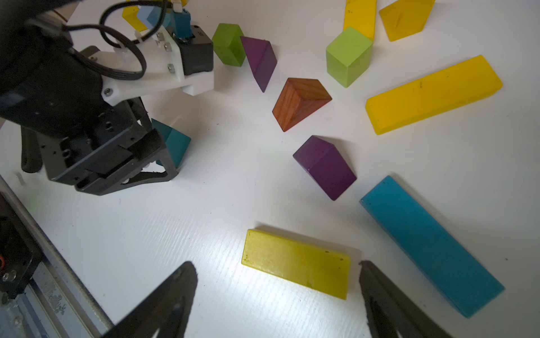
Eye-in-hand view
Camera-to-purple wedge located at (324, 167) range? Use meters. 0.157 m
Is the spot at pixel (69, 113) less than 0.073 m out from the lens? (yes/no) no
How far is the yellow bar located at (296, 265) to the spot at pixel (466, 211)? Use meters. 0.136 m
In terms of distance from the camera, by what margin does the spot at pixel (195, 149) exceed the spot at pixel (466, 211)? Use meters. 0.087 m
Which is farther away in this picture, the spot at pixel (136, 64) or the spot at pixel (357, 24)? the spot at pixel (357, 24)
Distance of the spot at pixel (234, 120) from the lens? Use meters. 0.225 m
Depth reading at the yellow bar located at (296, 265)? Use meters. 0.155 m
